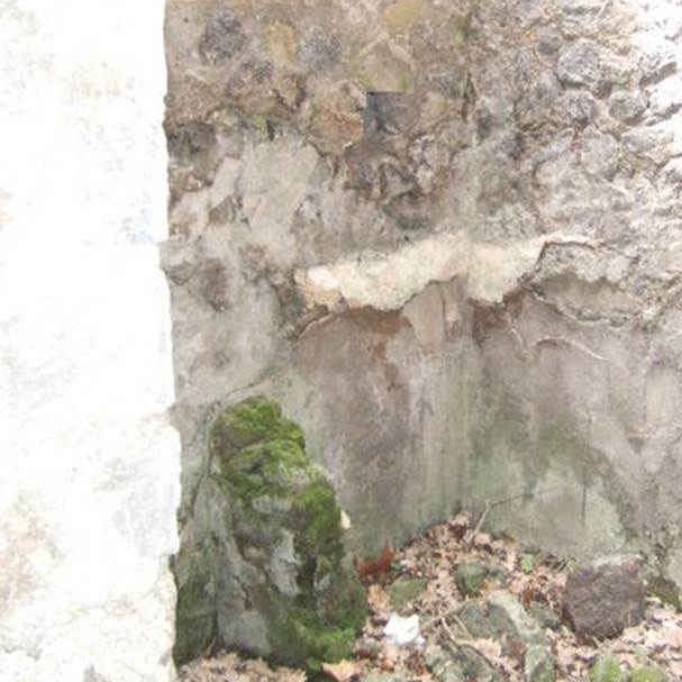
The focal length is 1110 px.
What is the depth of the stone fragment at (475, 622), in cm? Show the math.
Edges: (476, 601), (476, 638)
Real size ≈ 10.5 cm
Apparent size = 638 - 601 = 37 px
Distance = focal length × real size / apparent size = 1110 × 10.5 / 37 = 315.0 cm
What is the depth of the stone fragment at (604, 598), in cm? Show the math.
Edges: (604, 558), (603, 640)
Real size ≈ 23.2 cm
Apparent size = √((604 - 603)² + (640 - 558)²) = 82 px
Distance = focal length × real size / apparent size = 1110 × 23.2 / 82 = 314.0 cm
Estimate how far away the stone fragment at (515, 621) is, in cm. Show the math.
Edges: (491, 593), (533, 643)
Real size ≈ 17.9 cm
Apparent size = √((533 - 491)² + (643 - 593)²) = 65 px
Distance = focal length × real size / apparent size = 1110 × 17.9 / 65 = 305.7 cm
